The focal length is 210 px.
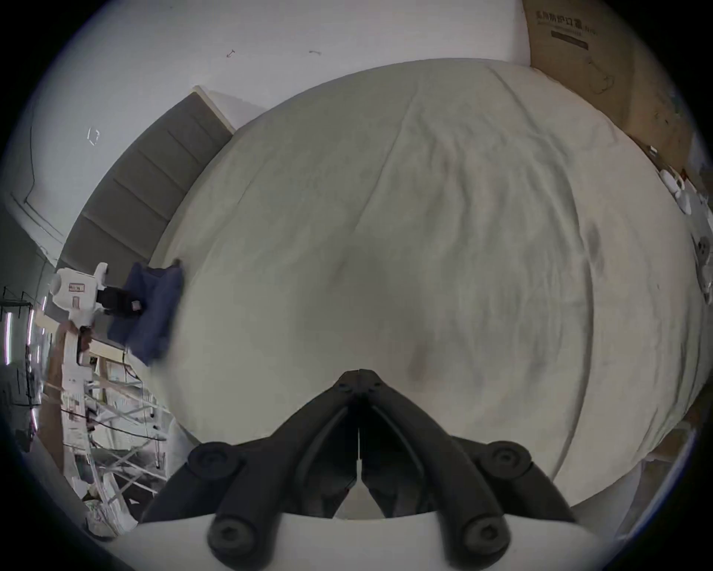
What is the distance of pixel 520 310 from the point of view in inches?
4.78

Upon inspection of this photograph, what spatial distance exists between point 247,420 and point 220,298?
154mm

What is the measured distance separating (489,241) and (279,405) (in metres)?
0.225

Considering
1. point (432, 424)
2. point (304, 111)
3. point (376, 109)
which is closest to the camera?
point (432, 424)

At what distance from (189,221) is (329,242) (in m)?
0.472

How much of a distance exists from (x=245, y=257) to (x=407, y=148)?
0.252 m

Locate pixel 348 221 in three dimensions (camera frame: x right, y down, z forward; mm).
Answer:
(-8, -66, 209)

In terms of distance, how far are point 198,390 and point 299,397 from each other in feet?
0.525

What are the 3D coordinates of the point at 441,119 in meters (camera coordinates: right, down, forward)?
(0.129, -0.252, 0.238)

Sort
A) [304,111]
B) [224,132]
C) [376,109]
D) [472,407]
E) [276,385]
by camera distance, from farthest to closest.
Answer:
[224,132] > [304,111] > [376,109] > [276,385] > [472,407]

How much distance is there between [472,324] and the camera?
0.431 feet

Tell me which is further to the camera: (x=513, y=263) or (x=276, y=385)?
(x=276, y=385)

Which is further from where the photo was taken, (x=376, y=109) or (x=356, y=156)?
(x=376, y=109)

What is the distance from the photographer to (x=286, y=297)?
197 mm

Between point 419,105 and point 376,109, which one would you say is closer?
point 419,105

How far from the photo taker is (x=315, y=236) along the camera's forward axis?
216 mm

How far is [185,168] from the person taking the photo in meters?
0.599

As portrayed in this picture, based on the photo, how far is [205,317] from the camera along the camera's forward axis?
0.774 feet

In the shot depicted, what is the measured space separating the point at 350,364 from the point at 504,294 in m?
0.126

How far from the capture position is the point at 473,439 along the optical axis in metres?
0.100

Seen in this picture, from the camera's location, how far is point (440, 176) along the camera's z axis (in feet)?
0.633

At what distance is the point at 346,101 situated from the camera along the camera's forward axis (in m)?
0.386

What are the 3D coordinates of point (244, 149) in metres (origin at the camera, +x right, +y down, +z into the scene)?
(-0.338, -0.409, 0.492)
